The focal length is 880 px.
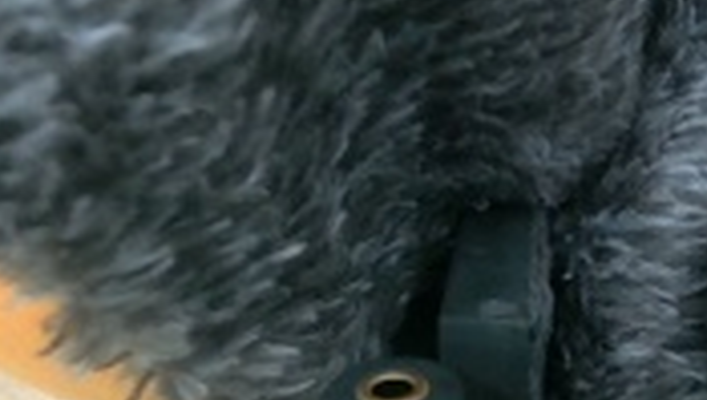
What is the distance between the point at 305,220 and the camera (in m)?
0.085

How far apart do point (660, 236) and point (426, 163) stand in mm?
25

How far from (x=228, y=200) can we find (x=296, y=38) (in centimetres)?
1.5

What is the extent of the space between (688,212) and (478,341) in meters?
0.028

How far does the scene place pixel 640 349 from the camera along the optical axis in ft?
0.281

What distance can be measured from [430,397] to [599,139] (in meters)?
0.036

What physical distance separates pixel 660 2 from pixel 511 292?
0.037m

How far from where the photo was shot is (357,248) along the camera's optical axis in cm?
8.9

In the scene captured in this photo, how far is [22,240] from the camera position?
76mm

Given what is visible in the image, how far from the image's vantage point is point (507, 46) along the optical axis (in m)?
0.083

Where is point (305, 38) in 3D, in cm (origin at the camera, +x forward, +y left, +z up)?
(7.7, 0.4, 1.4)

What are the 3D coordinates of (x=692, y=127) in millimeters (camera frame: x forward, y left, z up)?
(86, -35, 8)

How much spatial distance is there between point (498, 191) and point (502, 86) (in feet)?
0.041

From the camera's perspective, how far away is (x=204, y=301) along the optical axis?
0.276 ft

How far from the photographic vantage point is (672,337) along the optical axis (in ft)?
0.280

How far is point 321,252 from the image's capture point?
0.087 metres

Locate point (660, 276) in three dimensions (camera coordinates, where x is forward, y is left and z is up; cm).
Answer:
(8.6, -3.1, -0.8)

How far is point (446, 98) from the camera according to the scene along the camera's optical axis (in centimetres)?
8.7
